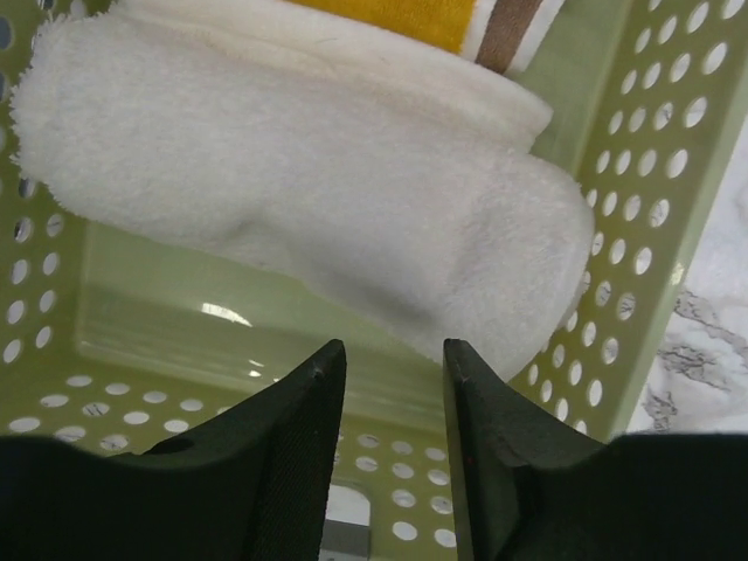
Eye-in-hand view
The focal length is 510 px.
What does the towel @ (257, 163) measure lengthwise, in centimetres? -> Best guess, 16.6 centimetres.
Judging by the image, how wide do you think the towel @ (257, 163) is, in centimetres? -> 6.5 centimetres
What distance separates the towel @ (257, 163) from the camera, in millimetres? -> Its depth is about 141 millimetres.
